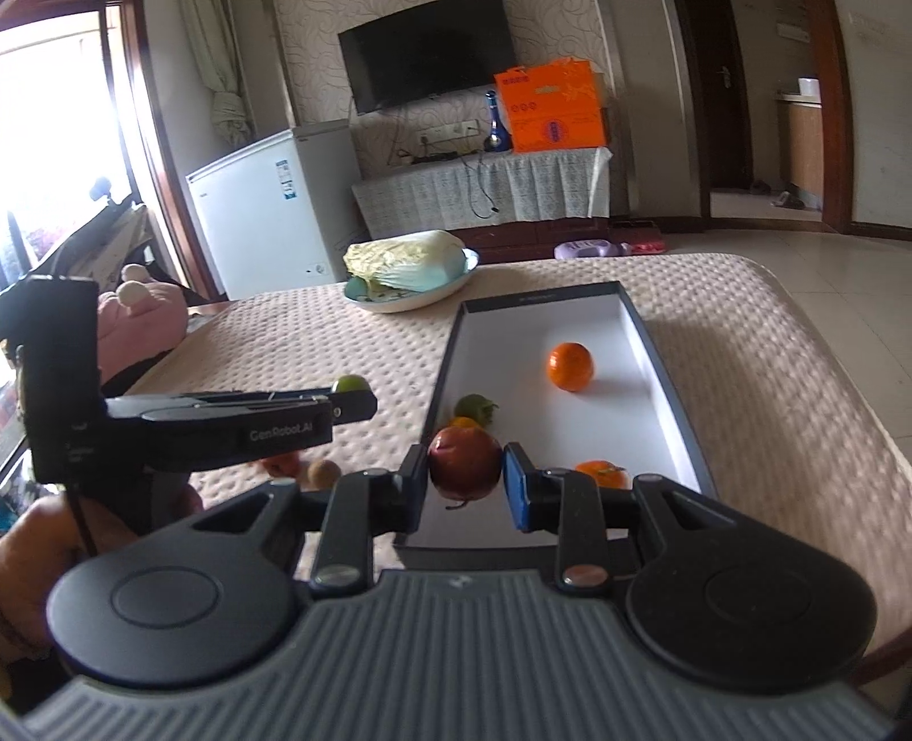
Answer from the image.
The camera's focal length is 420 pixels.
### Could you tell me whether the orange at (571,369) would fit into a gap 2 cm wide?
Nope.

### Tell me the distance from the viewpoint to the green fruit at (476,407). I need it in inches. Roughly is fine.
13 in.

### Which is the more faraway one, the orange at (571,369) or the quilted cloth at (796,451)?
The orange.

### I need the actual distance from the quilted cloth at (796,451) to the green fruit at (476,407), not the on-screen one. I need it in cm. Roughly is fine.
25 cm.

